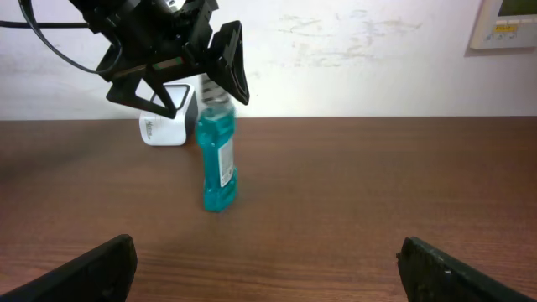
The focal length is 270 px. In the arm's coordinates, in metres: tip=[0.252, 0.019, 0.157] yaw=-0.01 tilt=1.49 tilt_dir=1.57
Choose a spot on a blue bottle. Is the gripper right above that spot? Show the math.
Blue bottle: pixel (215, 130)
Spot straight below the gripper: below the picture
Offset right in the picture ≈ -0.061 m
Offset up in the picture ≈ 0.209 m
Picture right, in the arm's axes = (cos(yaw), sin(yaw)) = (cos(-0.01), sin(-0.01)) = (1.000, -0.010)
Picture up, in the arm's axes = (-sin(yaw), cos(yaw)) = (0.010, 1.000)
Move = offset right × picture right + offset up × picture up = -0.061 × (1.000, -0.010) + 0.209 × (0.010, 1.000) = (-0.059, 0.210) m
New position = tip + move = (0.252, 0.019) + (-0.059, 0.210) = (0.193, 0.229) m
Distance to move = √((-0.059)² + 0.210²) = 0.218 m
Lined up (within 0.02 m)? 0.218 ≥ 0.02, so no
